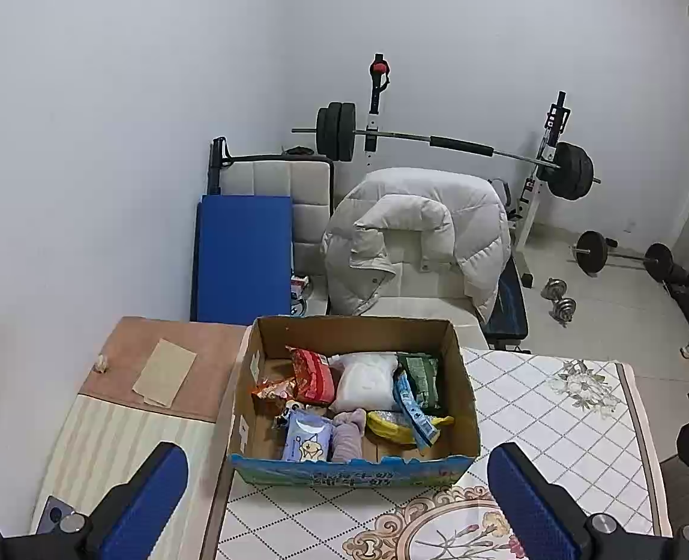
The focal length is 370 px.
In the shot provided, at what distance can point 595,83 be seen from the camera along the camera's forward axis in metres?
1.598

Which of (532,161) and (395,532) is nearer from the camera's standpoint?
(395,532)

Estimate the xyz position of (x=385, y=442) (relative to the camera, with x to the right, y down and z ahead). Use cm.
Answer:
(6.5, 25.2, 53.3)

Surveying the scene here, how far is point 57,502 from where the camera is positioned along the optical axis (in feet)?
1.301

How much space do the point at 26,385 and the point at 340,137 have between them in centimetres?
160.7

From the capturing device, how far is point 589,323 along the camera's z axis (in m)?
1.753

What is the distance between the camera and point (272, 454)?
20.09 inches

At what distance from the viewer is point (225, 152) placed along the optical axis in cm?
111.6

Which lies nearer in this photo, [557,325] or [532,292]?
[557,325]

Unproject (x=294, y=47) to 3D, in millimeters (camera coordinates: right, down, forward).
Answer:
(-260, -1300, 1736)

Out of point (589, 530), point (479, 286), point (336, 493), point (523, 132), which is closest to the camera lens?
point (589, 530)

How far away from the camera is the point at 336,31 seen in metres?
1.669

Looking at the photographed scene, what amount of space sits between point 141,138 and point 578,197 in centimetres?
197.0

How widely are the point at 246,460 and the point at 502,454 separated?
0.393 m

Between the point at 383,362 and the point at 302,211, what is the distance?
71.3 centimetres

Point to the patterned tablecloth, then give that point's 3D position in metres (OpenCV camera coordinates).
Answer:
[544, 410], at (0.378, 0.231, 0.586)

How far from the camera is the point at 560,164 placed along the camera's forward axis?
167.5 cm

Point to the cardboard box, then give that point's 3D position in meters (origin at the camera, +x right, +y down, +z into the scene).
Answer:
(355, 467), at (0.014, 0.229, 0.410)

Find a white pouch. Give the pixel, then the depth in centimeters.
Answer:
[364, 380], 56.2 centimeters

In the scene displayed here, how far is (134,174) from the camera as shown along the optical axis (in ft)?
2.353

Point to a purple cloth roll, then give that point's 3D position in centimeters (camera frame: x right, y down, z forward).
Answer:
[349, 434], at (0.7, 22.6, 50.7)
